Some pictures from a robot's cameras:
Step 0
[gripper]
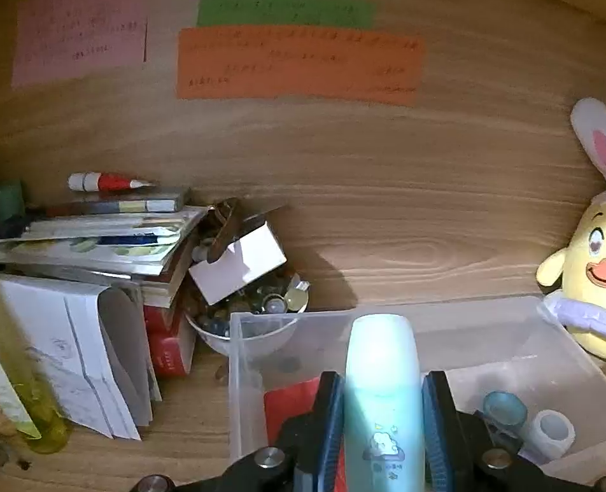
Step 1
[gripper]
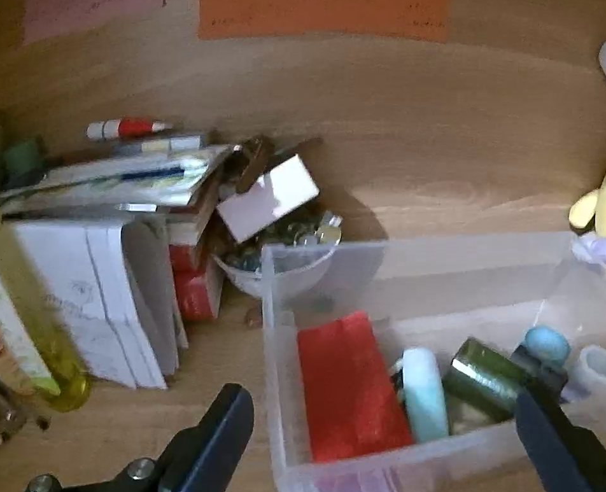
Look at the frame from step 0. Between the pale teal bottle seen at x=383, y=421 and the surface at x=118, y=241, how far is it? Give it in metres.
0.211

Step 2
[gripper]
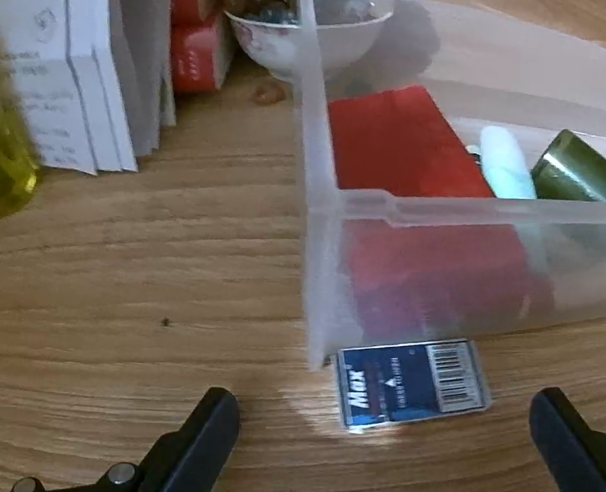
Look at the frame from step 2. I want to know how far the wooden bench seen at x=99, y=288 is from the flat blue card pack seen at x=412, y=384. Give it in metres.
0.130

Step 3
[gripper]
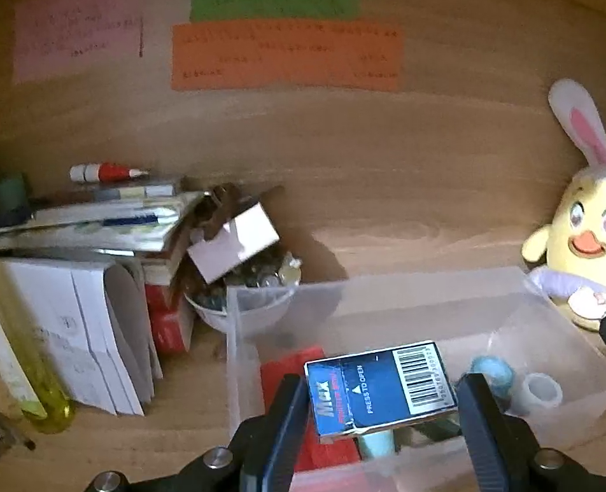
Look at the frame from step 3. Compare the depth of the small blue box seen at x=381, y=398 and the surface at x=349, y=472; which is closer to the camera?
small blue box seen at x=381, y=398

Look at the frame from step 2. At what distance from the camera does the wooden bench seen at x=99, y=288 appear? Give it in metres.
0.150

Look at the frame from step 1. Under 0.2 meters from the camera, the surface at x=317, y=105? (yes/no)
No

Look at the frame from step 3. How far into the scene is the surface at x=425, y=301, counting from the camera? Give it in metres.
0.321

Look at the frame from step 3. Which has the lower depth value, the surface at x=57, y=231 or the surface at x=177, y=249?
surface at x=57, y=231

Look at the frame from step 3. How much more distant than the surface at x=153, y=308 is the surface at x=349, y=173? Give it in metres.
0.078

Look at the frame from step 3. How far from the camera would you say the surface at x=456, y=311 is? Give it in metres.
0.332

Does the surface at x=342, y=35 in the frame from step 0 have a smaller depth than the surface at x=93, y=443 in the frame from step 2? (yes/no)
No

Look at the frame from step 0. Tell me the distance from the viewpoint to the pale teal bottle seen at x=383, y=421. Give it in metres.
0.106

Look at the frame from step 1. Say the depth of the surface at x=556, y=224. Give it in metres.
0.391

